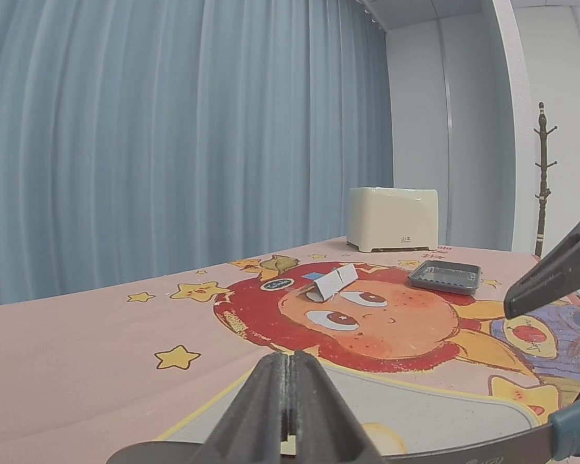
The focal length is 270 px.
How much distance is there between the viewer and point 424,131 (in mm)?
2466

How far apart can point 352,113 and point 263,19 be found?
1.02 m

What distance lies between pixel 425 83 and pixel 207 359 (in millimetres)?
3091

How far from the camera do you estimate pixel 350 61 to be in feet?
6.10

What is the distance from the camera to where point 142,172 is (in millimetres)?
810

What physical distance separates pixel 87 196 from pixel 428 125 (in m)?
2.82

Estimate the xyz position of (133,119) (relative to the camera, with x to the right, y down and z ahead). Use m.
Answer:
(-0.511, -0.367, 0.767)

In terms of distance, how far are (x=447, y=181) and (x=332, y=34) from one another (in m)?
1.69

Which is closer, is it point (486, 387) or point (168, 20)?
point (486, 387)

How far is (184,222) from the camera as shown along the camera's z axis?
0.96m

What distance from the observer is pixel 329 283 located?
0.35m

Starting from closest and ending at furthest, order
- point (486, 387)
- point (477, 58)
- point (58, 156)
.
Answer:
point (486, 387), point (58, 156), point (477, 58)

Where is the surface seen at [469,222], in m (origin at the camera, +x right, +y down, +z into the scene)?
(1.680, -0.074, 2.275)

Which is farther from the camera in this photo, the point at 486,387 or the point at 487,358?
the point at 487,358

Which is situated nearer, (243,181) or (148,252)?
(148,252)

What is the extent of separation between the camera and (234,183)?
3.636 feet

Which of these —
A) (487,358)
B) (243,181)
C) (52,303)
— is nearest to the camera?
(487,358)

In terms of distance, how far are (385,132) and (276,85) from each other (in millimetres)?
1627

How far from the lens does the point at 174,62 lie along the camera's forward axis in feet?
2.71

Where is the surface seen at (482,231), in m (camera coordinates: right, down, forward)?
(1.767, 0.005, 2.192)

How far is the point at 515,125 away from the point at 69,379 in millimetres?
1999

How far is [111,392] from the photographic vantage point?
142 mm

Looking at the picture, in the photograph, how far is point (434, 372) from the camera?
0.18 m
